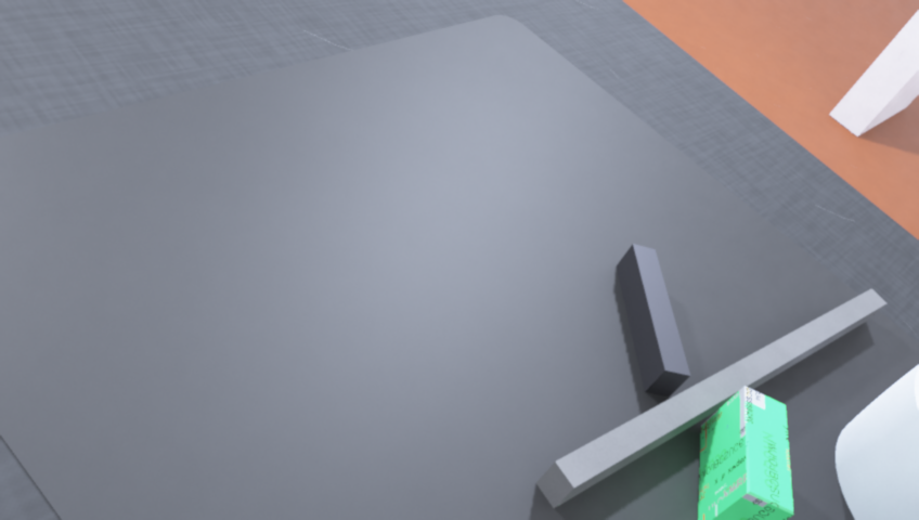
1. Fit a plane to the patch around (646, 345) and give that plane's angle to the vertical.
0 degrees
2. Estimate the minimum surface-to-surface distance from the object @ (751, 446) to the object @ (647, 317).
0.019 meters
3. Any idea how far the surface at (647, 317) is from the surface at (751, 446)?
0.083 meters
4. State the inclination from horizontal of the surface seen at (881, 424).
88 degrees
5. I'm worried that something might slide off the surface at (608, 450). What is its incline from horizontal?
0 degrees
